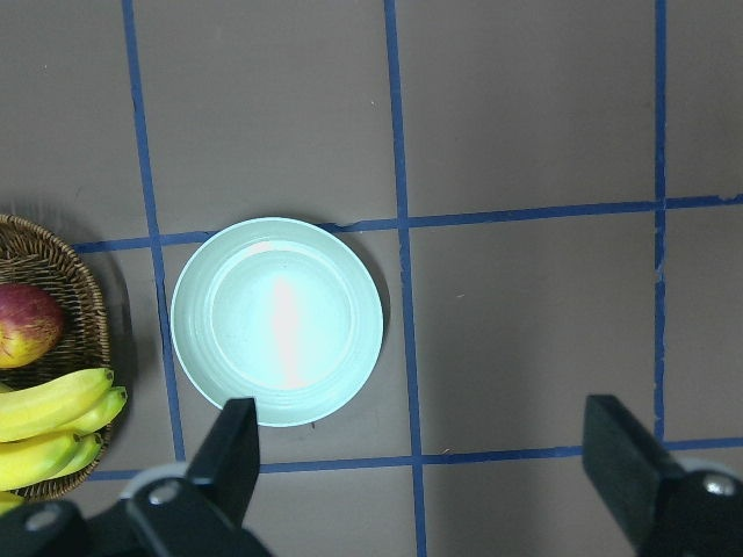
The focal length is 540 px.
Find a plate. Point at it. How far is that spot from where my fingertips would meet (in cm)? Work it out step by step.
Where the fingertips would meet: pixel (419, 408), depth ≈ 15.9 cm
Plate: pixel (276, 308), depth ≈ 51.9 cm
Forward = object depth - fingertip depth = 51.9 - 15.9 = 36.0 cm
Right of the fingertips ≈ -11.1 cm
Down from the fingertips ≈ -0.9 cm
Distance = √(forward² + right² + down²) = √(36.0² + (-11.1)² + (-0.9)²) = 37.7 cm
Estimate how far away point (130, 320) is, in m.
0.530
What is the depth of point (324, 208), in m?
0.511
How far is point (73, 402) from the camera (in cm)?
44.4
